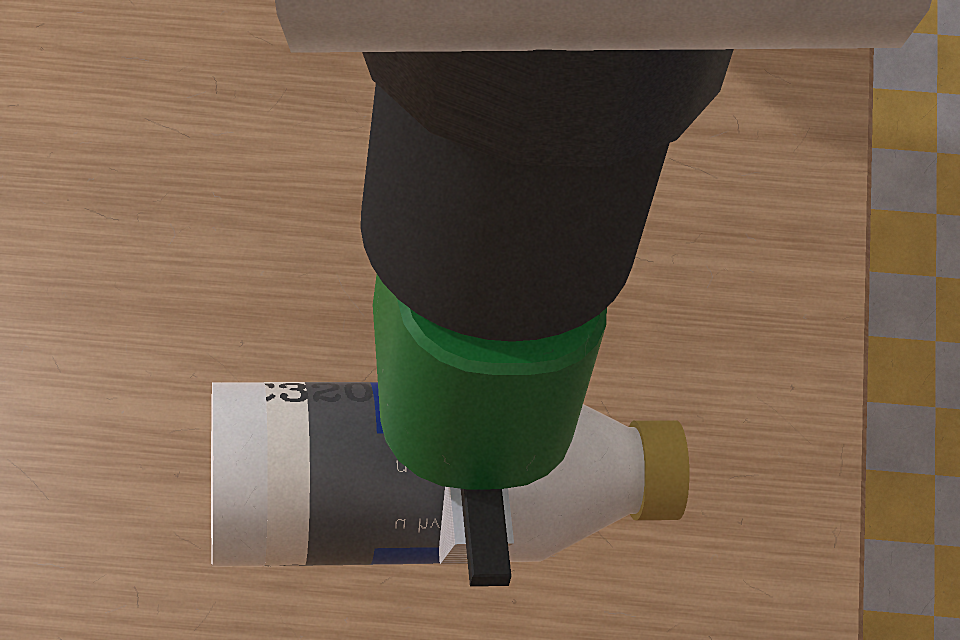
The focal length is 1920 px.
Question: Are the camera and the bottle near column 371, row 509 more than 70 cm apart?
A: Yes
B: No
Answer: B: No

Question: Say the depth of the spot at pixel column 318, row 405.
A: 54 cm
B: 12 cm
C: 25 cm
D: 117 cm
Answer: A: 54 cm

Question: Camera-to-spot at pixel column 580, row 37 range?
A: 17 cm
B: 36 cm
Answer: B: 36 cm

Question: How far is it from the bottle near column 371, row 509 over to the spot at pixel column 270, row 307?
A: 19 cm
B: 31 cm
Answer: A: 19 cm

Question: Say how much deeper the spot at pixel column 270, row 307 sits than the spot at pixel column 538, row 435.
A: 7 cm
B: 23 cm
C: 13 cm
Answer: B: 23 cm

